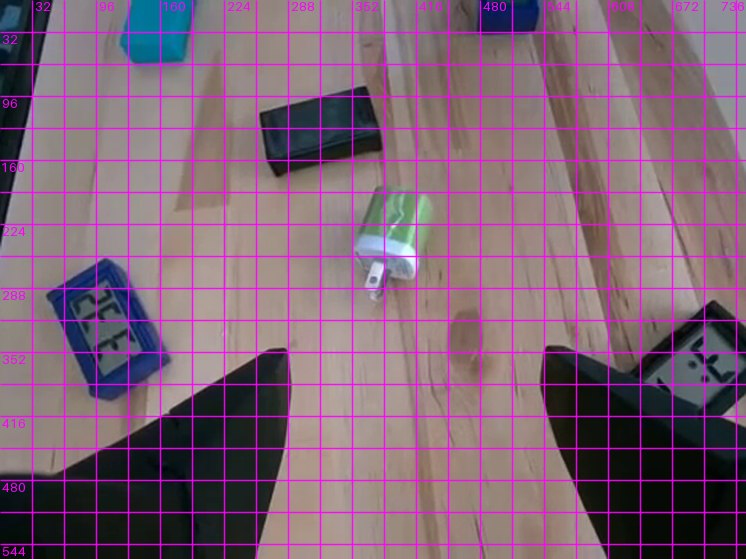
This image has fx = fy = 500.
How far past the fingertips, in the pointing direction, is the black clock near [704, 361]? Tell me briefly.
Around 93 millimetres forward.
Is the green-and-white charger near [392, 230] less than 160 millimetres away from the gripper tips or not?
yes
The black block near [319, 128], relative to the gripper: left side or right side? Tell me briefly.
Left for the black block near [319, 128].
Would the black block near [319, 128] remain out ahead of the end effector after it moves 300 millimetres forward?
no
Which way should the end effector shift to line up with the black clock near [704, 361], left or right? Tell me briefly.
Right, I think.
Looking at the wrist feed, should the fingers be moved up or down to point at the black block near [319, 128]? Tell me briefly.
Up in the wrist-cam view.
